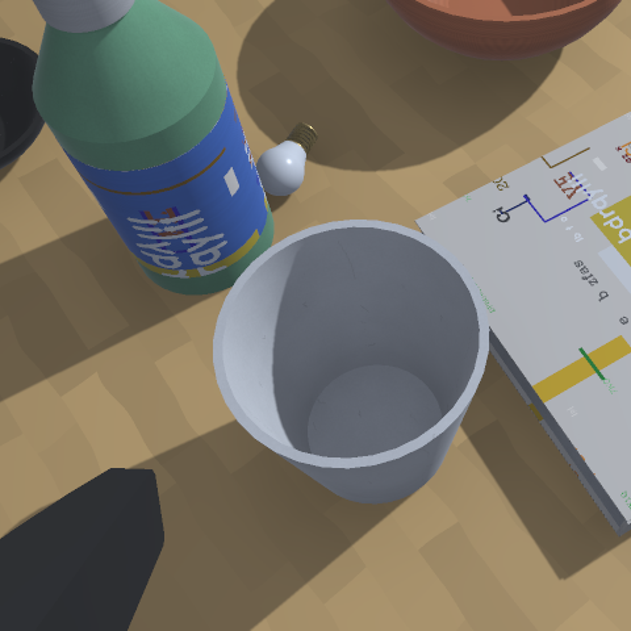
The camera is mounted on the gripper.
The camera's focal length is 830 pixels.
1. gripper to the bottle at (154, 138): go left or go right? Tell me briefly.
Left, I think.
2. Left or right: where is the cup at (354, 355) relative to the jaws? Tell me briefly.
Going by the photo, left.
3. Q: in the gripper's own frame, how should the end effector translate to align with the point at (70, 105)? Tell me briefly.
The move is 126mm left and 21mm up.
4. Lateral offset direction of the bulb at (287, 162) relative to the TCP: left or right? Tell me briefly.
The bulb at (287, 162)? left.
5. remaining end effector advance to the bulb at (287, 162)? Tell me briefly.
Still 269mm.
